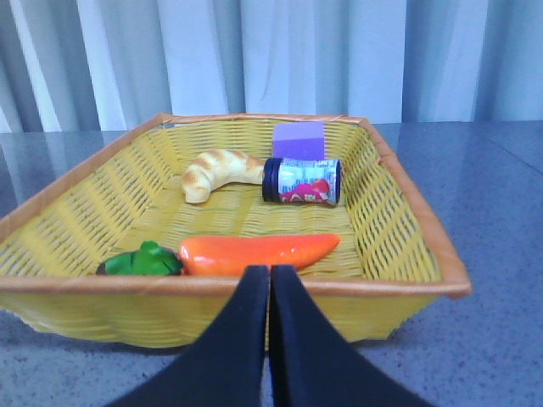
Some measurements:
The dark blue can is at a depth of 43cm.
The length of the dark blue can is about 8cm.
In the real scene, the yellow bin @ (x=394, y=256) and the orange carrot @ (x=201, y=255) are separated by 13cm, point to point.
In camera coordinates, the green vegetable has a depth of 27cm.
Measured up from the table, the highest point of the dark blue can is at 5cm.
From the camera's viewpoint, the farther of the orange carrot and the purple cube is the purple cube.
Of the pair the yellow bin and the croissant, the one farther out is the croissant.
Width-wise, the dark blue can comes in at 4cm.
